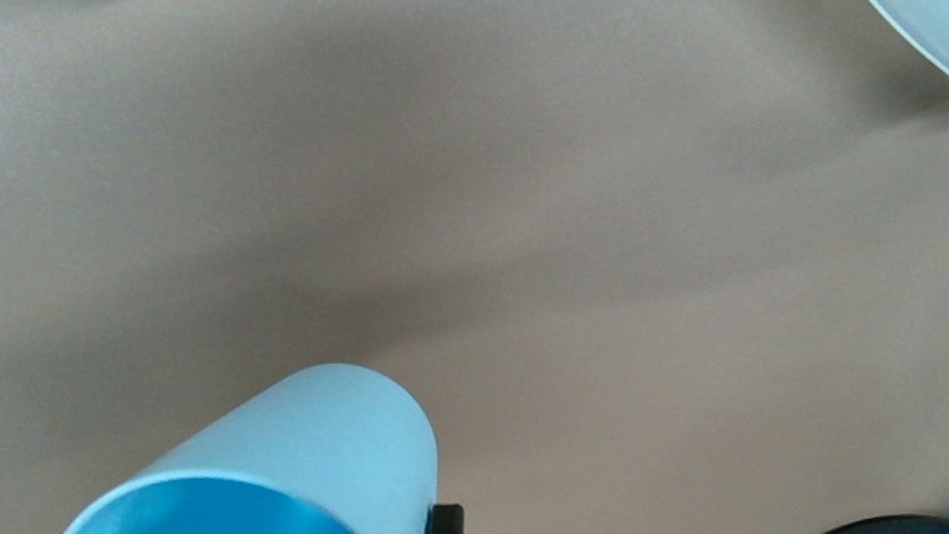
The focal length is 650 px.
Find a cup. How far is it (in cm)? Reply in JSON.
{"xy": [307, 487], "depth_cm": 12.7}
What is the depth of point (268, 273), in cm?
30.4
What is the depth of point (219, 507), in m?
0.188
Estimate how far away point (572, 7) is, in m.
0.259
